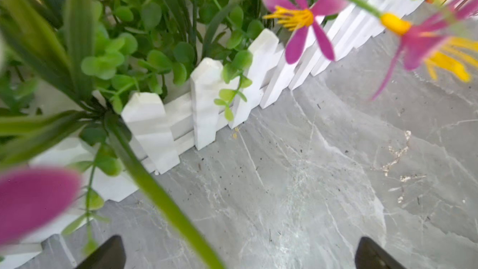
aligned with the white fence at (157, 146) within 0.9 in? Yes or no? No
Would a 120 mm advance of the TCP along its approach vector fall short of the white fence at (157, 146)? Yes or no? No
